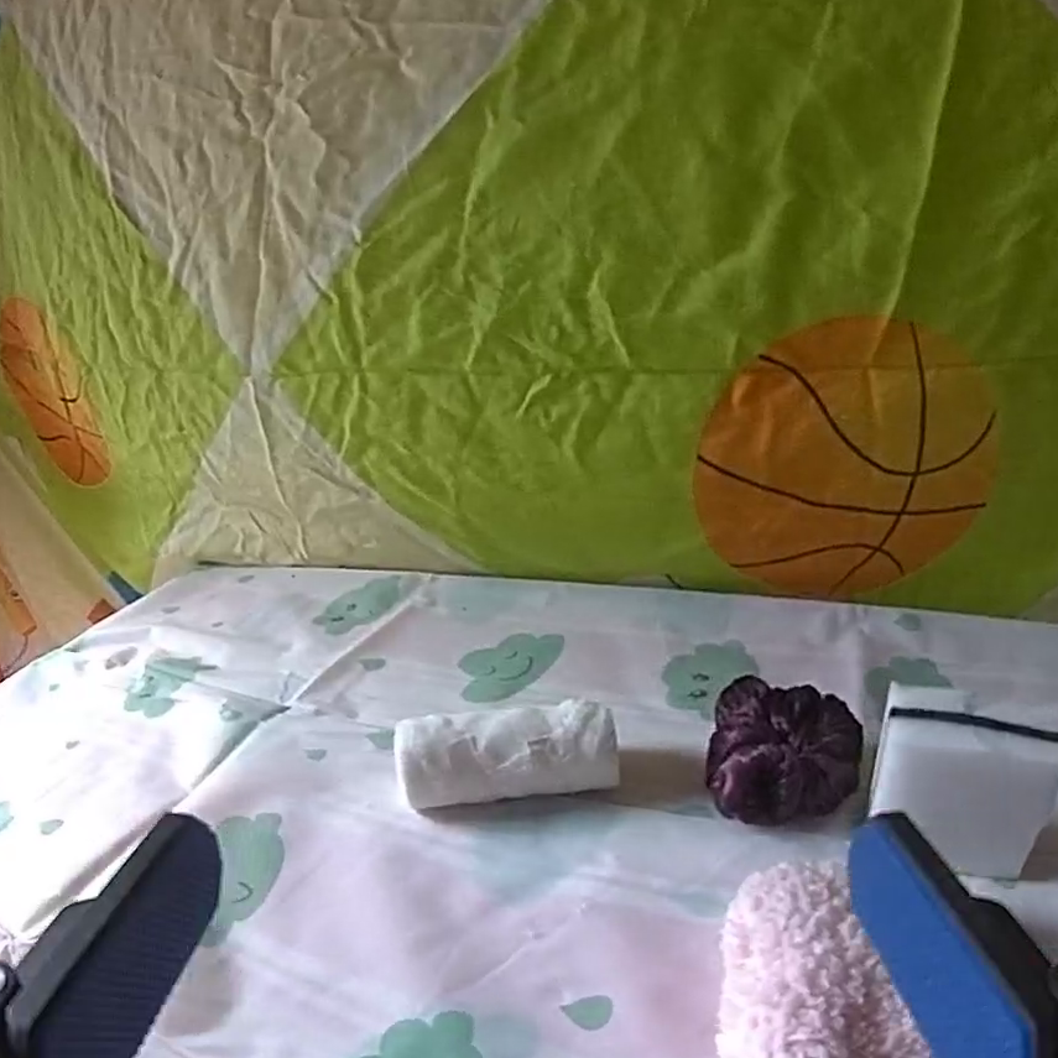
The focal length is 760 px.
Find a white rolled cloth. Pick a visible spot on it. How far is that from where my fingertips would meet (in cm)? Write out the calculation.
Where the fingertips would meet: pixel (529, 800), depth ~ 13.1 cm
White rolled cloth: pixel (505, 754), depth ~ 25.9 cm
Forward = object depth - fingertip depth = 25.9 - 13.1 = 12.8 cm
Right of the fingertips ~ -0.9 cm
Down from the fingertips ~ 1.8 cm
Straight-line distance = sqrt(forward**2 + right**2 + down**2) = sqrt(12.8**2 + (-0.9)**2 + 1.8**2) = 13.0 cm
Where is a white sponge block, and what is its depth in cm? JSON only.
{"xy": [970, 781], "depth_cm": 19.0}
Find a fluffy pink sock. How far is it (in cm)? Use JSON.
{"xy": [804, 995], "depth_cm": 14.6}
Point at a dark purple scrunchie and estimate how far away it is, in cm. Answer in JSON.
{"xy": [783, 749], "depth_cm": 24.0}
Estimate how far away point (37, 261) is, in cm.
43.0
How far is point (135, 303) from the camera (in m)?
0.416
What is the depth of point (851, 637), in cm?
35.3
